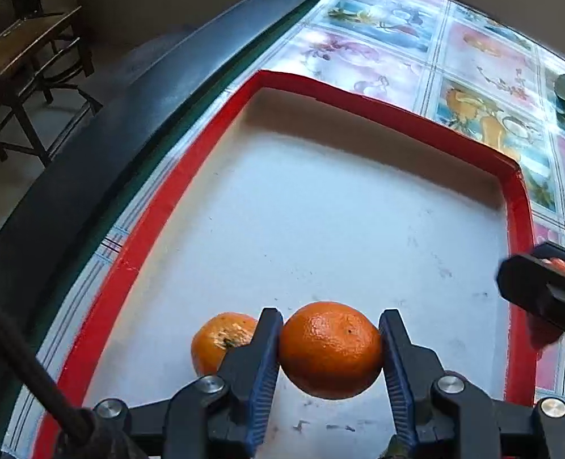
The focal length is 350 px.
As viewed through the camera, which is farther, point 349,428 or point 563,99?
point 563,99

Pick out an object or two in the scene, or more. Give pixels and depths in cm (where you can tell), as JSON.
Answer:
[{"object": "red-rimmed tray", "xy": [380, 100]}, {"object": "orange tangerine", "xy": [332, 350], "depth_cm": 9.6}, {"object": "wooden chair", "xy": [12, 49]}]

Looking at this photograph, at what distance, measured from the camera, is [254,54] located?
28.5cm

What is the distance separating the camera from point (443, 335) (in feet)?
0.535

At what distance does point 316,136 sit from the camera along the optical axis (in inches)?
8.91

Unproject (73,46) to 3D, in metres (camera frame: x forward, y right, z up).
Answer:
(0.966, -0.777, 0.641)

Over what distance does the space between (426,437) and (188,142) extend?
0.215 metres

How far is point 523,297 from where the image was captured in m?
0.103

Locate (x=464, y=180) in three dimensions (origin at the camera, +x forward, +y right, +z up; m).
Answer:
(0.217, 0.125, 0.034)

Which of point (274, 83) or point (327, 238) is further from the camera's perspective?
point (274, 83)

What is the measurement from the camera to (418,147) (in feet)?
0.726

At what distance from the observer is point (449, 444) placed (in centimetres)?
5.6

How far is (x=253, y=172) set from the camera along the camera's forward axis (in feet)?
0.684

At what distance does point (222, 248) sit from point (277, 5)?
0.303 meters

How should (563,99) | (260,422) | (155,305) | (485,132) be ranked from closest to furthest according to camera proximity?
(260,422) < (155,305) < (485,132) < (563,99)

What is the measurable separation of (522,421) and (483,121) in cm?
28.3

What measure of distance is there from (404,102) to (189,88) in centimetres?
17.3

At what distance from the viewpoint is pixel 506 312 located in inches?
6.63
